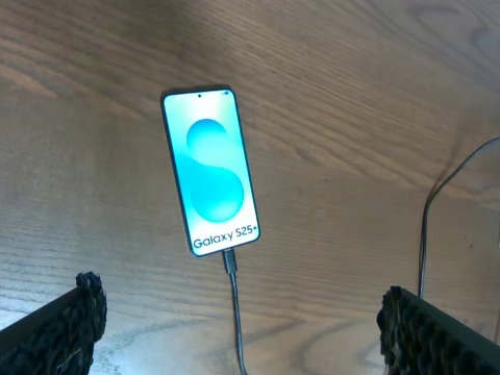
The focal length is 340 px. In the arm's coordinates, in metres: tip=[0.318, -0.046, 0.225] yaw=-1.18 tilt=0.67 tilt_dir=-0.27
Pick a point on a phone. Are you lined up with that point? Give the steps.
Phone: pixel (200, 108)
Where the gripper would land if it went straight down: (128, 237)
Offset right in the picture ≈ 0.061 m
Offset up in the picture ≈ 0.122 m
Picture right, in the arm's axes = (cos(yaw), sin(yaw)) = (cos(-1.18), sin(-1.18)) = (0.381, -0.925)
Picture up, in the arm's axes = (-sin(yaw), cos(yaw)) = (0.925, 0.381)
Move = offset right × picture right + offset up × picture up = 0.061 × (0.381, -0.925) + 0.122 × (0.925, 0.381) = (0.136, -0.010) m
Goal = tip + move = (0.318, -0.046) + (0.136, -0.010) = (0.454, -0.056) m
Distance to move = √(0.136² + (-0.010)²) = 0.136 m
Lined up (within 0.02 m)? 0.136 ≥ 0.02, so no
